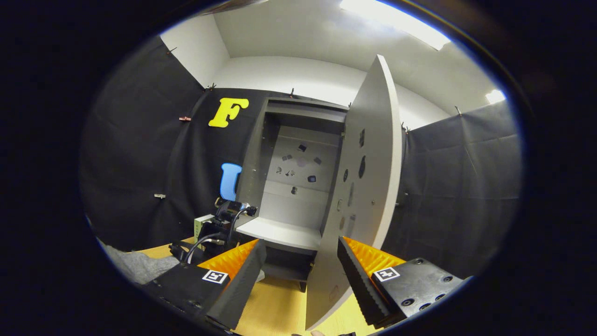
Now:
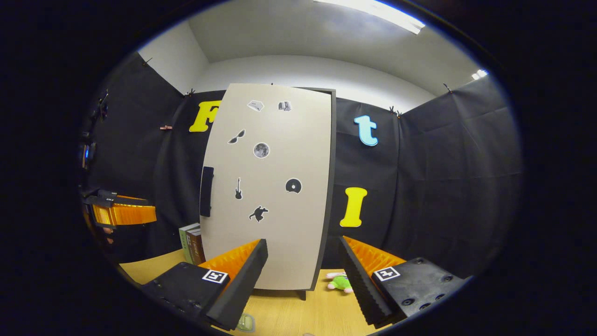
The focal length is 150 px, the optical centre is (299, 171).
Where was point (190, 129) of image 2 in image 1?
[209, 123]
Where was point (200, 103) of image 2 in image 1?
[221, 99]
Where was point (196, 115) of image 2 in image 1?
[216, 111]
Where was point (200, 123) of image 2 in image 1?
[220, 119]
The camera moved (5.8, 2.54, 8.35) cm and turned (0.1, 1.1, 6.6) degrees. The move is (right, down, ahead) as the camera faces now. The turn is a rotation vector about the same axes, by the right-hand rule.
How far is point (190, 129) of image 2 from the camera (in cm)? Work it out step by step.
Match in image 1: (209, 123)
Lens distortion: too large to triangulate
Depth ≈ 87.8 cm
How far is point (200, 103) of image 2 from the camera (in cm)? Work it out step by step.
Match in image 1: (221, 99)
Lens distortion: too large to triangulate
Depth ≈ 91.3 cm
